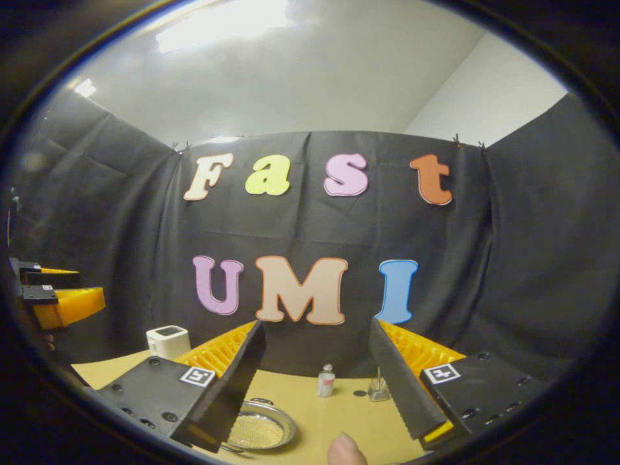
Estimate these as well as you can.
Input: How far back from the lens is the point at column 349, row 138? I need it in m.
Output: About 1.052 metres
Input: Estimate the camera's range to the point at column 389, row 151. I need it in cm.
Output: About 97.0 centimetres
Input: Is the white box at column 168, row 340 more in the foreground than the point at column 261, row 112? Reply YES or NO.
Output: YES
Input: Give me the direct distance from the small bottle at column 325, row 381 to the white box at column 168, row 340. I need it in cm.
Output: About 68.4 centimetres
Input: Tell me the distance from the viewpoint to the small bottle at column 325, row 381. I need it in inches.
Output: About 22.5 inches
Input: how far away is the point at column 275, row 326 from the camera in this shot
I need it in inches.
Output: About 31.9 inches
